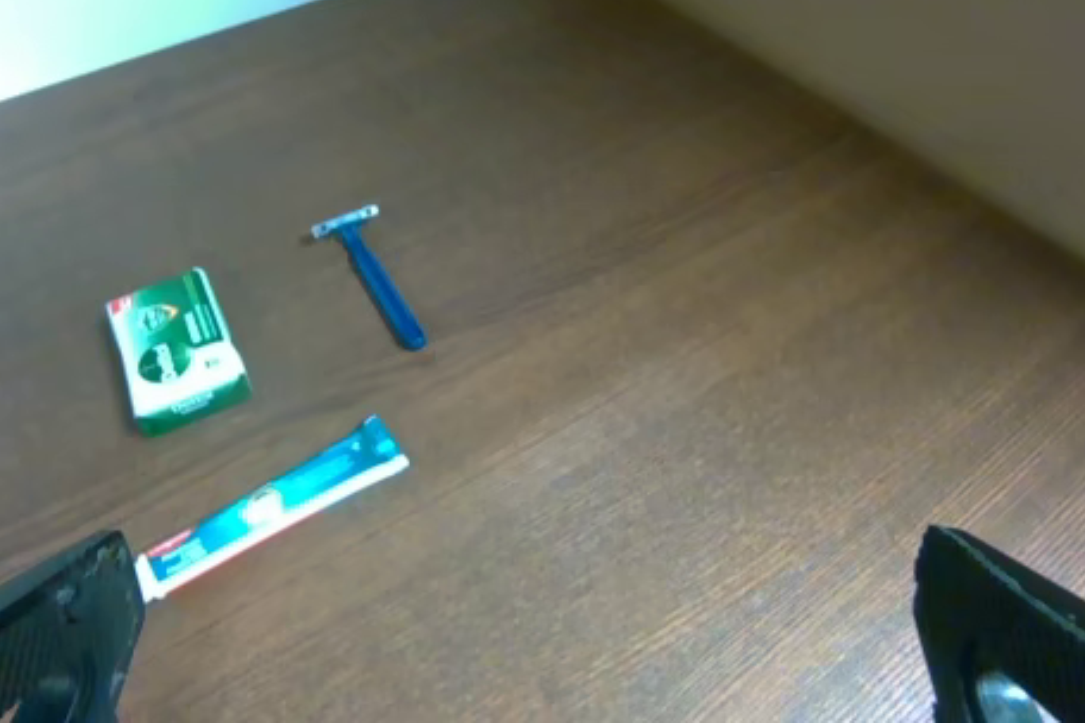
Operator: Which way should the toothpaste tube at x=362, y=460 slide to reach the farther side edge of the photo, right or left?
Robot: right
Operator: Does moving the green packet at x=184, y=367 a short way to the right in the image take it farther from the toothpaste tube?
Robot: no
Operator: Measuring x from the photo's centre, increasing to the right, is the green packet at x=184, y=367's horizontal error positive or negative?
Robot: negative
